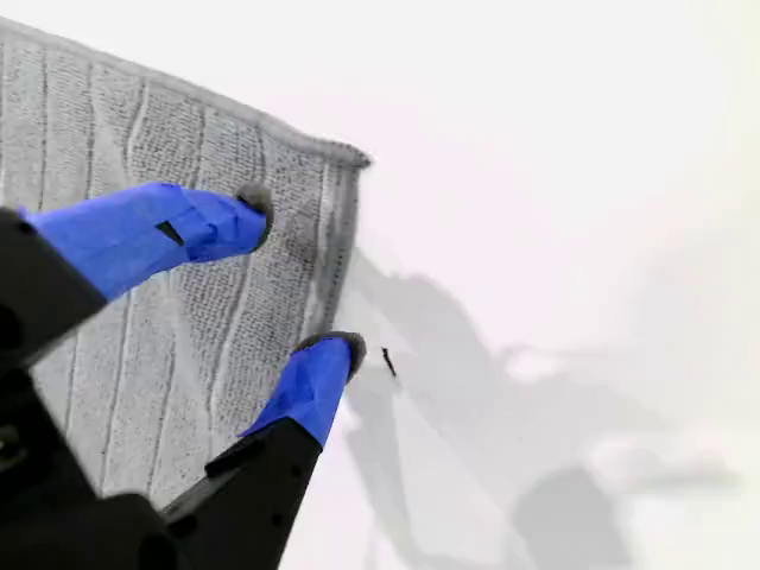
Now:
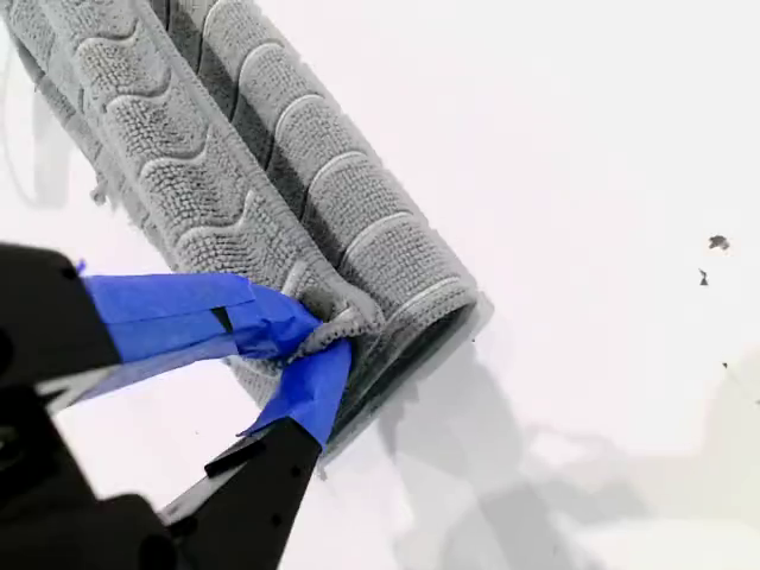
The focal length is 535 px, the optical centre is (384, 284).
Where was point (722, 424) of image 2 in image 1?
out of view
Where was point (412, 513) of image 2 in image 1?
out of view
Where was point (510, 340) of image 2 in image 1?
out of view
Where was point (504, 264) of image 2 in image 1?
out of view
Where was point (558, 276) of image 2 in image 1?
out of view
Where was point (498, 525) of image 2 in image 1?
out of view
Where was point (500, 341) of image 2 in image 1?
out of view
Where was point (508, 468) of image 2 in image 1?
out of view
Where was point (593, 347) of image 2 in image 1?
out of view
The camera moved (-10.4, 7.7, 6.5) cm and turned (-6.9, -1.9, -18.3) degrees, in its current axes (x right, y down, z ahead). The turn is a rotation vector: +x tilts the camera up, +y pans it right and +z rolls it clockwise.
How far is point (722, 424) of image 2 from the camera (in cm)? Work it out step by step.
Same point in image 1: out of view, so can't triangulate
Depth by eye ≈ 13.6 cm
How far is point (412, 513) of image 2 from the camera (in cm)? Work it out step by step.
Same point in image 1: out of view, so can't triangulate
Depth by eye ≈ 18.8 cm
